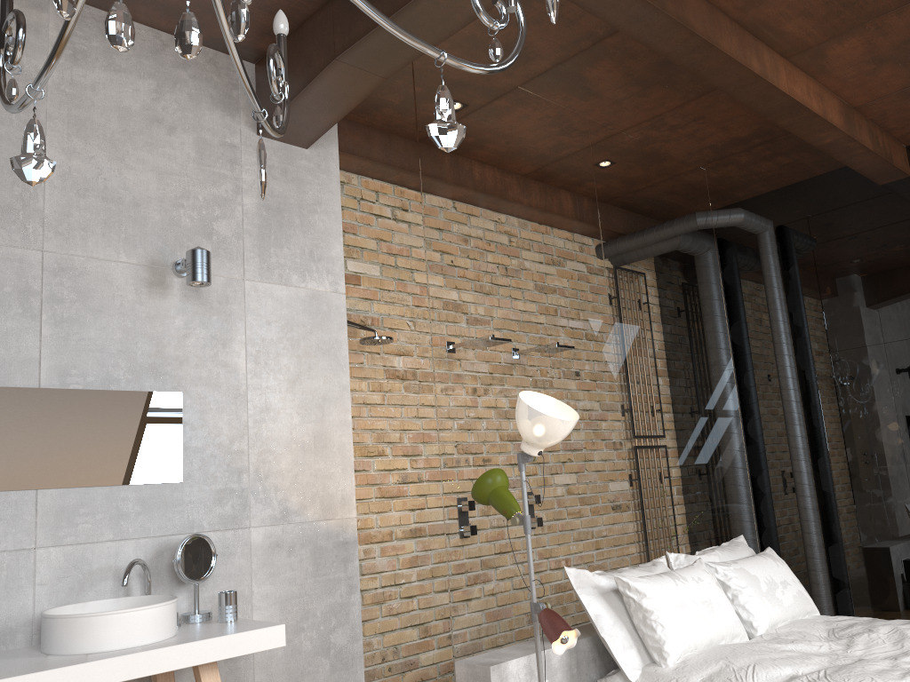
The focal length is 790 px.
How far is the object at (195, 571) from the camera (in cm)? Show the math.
Edge pixels: (194, 533), (194, 623)
True size: about 36.0 cm
Size in the image = 623 - 533 = 90 px
Distance from the camera = focal length * true size / size in the image = 790 * 36.0 / 90 = 316.0 cm
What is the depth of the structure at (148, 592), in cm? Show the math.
Edge pixels: (123, 574), (179, 614)
True size: about 25.9 cm
Size in the image = sqrt((179 - 123)^2 + (614 - 574)^2) = 69 px
Distance from the camera = focal length * true size / size in the image = 790 * 25.9 / 69 = 296.5 cm
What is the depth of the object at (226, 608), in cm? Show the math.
Edge pixels: (227, 590), (228, 623)
True size: about 12.6 cm
Size in the image = sqrt((228 - 227)^2 + (623 - 590)^2) = 33 px
Distance from the camera = focal length * true size / size in the image = 790 * 12.6 / 33 = 301.6 cm
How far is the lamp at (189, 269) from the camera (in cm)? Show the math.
Edge pixels: (195, 247), (195, 286)
True size: about 16.6 cm
Size in the image = 286 - 247 = 39 px
Distance from the camera = focal length * true size / size in the image = 790 * 16.6 / 39 = 336.3 cm
